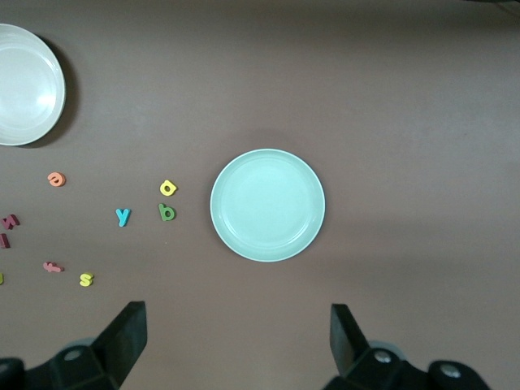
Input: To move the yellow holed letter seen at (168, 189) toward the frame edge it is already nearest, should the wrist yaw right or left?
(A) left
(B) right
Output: B
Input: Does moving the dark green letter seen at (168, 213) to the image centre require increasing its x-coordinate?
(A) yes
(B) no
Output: A
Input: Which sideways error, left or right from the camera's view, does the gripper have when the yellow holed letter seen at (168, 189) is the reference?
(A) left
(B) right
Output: B
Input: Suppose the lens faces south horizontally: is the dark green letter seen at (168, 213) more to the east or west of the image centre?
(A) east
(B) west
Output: A
